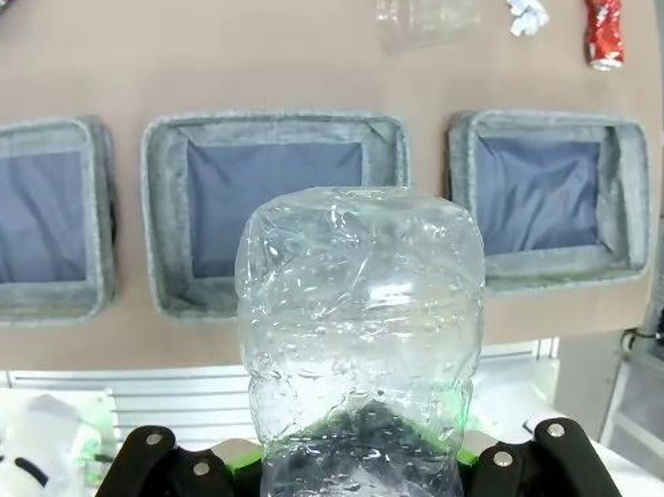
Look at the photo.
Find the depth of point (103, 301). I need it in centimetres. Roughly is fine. 49
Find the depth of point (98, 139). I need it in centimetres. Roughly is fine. 48
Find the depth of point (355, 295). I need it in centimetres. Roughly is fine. 11
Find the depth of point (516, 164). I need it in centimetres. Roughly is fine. 61
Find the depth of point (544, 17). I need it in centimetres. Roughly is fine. 56
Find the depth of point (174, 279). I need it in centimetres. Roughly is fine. 55
